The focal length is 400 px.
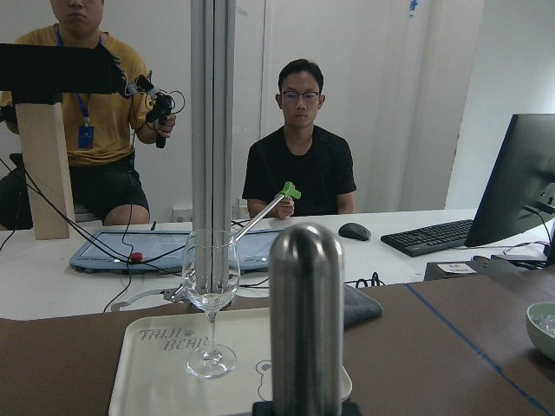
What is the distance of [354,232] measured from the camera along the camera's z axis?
133.5 cm

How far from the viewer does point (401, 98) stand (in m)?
2.568

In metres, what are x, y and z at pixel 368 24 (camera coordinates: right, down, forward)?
(0.574, -1.183, 2.567)

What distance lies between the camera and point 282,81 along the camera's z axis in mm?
1671

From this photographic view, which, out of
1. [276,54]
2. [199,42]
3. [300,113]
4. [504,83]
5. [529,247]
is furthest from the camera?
[276,54]

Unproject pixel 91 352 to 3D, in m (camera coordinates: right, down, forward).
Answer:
(-0.273, 0.208, 0.589)

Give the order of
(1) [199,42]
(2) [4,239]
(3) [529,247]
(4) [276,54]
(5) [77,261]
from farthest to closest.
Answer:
(4) [276,54] > (3) [529,247] > (2) [4,239] > (5) [77,261] > (1) [199,42]

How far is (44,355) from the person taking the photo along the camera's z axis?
22.75 inches

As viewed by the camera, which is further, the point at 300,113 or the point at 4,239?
the point at 300,113

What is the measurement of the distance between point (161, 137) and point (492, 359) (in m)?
1.210

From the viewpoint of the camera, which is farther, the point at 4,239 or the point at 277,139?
the point at 277,139

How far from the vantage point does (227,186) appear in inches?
25.23

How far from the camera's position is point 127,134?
5.810ft

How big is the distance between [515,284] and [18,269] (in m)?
1.184

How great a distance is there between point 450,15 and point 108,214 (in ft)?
6.659

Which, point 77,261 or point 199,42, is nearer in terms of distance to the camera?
point 199,42

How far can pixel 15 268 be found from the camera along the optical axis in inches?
41.02

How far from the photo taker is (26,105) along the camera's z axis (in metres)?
1.102

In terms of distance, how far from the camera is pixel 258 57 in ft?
8.125

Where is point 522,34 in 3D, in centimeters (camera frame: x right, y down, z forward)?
(129.8, -93.6, 213.0)

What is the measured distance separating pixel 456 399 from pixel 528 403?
0.097m

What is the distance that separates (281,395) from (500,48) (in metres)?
2.488

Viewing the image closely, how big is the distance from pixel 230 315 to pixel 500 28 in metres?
2.175
